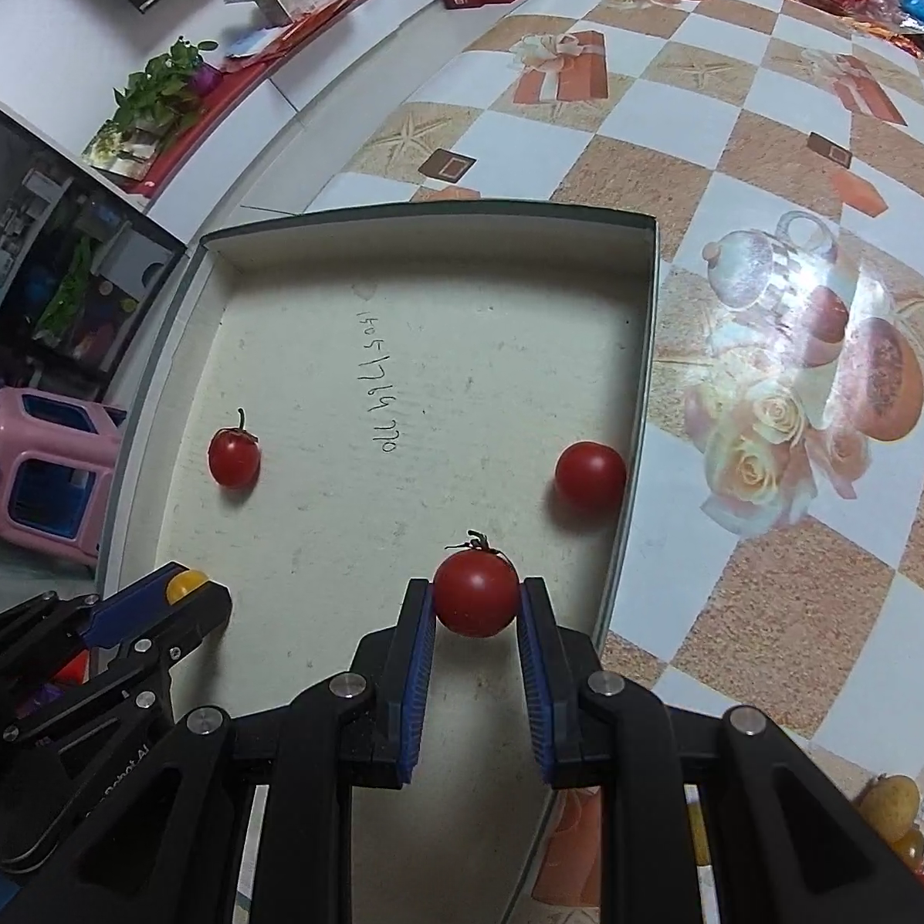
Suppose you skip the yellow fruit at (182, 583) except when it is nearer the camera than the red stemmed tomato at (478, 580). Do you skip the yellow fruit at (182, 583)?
yes
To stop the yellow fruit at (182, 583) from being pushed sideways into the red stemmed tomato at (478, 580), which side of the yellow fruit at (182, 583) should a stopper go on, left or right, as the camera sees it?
right
